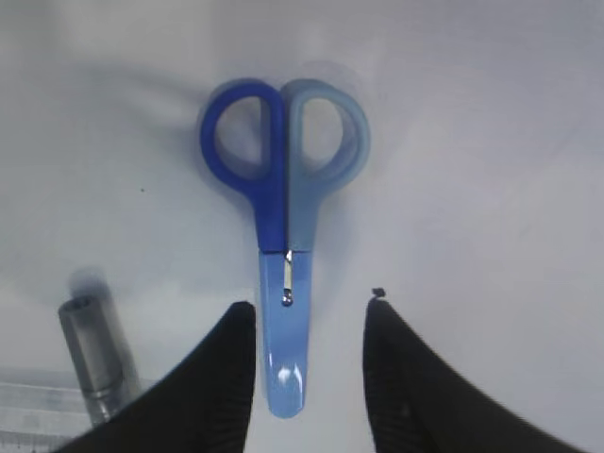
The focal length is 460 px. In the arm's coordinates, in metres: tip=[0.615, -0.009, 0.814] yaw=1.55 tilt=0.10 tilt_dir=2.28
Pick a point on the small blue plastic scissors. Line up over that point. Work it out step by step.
Small blue plastic scissors: pixel (283, 236)
Spot straight below the gripper: (301, 266)
Offset right in the picture ≈ -0.006 m
Offset up in the picture ≈ 0.012 m
Picture right, in the arm's axes = (cos(yaw), sin(yaw)) = (cos(1.55), sin(1.55)) = (0.021, 1.000)
Picture up, in the arm's axes = (-sin(yaw), cos(yaw)) = (-1.000, 0.021)
Move = offset right * picture right + offset up * picture up = -0.006 * (0.021, 1.000) + 0.012 * (-1.000, 0.021) = (-0.012, -0.006) m
Goal = tip + move = (0.615, -0.009) + (-0.012, -0.006) = (0.603, -0.015) m
Distance to move = sqrt((-0.012)^2 + (-0.006)^2) = 0.013 m
Lined up before moving (within 0.02 m)? 0.013 < 0.02, so yes
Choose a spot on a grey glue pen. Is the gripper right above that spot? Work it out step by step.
Grey glue pen: pixel (92, 354)
Spot straight below the gripper: (301, 266)
Offset right in the picture ≈ -0.069 m
Offset up in the picture ≈ -0.026 m
Picture right, in the arm's axes = (cos(yaw), sin(yaw)) = (cos(1.55), sin(1.55)) = (0.021, 1.000)
Picture up, in the arm's axes = (-sin(yaw), cos(yaw)) = (-1.000, 0.021)
Move = offset right * picture right + offset up * picture up = -0.069 * (0.021, 1.000) + (-0.026) * (-1.000, 0.021) = (0.025, -0.070) m
Goal = tip + move = (0.615, -0.009) + (0.025, -0.070) = (0.640, -0.079) m
Distance to move = sqrt(0.025^2 + (-0.070)^2) = 0.074 m
Lined up (within 0.02 m)? 0.074 >= 0.02, so no
